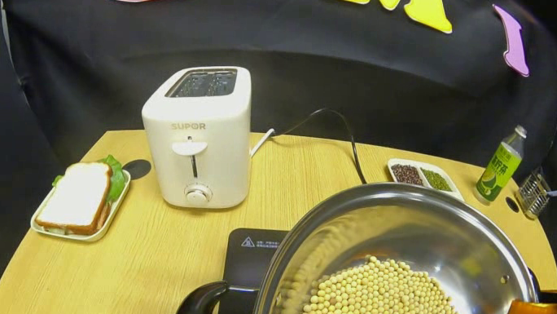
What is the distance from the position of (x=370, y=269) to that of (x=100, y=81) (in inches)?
24.44

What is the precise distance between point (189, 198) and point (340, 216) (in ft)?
0.644

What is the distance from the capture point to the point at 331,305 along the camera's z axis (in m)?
0.176

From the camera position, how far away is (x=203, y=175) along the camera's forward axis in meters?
0.296

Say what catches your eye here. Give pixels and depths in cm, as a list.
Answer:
- black induction cooktop (251, 257): 22.7 cm
- worktop (104, 280): 21.2 cm

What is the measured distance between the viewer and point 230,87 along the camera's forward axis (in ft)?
1.065

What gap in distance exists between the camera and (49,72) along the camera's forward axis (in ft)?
1.328

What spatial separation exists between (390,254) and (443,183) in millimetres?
324

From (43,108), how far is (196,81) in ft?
1.530

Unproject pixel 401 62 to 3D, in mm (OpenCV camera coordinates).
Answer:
(287, -260, 520)

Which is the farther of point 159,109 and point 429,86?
point 429,86

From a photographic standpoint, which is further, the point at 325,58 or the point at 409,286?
the point at 325,58

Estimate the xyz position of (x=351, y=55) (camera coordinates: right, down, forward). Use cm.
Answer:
(16.2, -25.3, 50.9)

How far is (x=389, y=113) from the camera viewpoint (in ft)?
1.950

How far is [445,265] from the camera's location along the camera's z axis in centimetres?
21.3

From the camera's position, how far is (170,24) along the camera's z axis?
16.91 inches

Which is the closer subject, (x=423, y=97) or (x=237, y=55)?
(x=237, y=55)

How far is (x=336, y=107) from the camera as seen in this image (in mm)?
577
